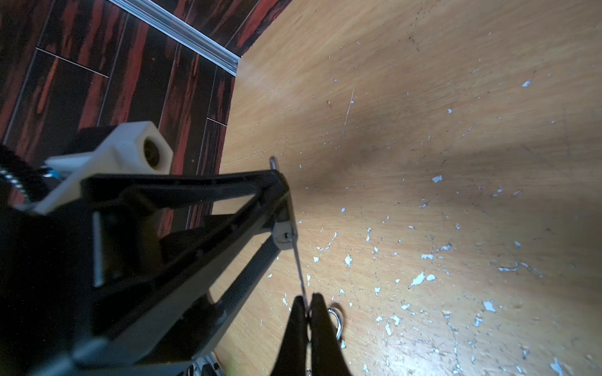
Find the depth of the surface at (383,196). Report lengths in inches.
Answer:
about 8.5 inches
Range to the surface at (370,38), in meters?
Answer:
about 0.268 meters
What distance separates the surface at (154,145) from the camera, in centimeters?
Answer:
about 14.7 centimeters
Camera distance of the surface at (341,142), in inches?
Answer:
about 10.6 inches
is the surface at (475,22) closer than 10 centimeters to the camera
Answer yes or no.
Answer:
no
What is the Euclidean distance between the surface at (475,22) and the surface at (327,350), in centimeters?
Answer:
about 25.5 centimeters
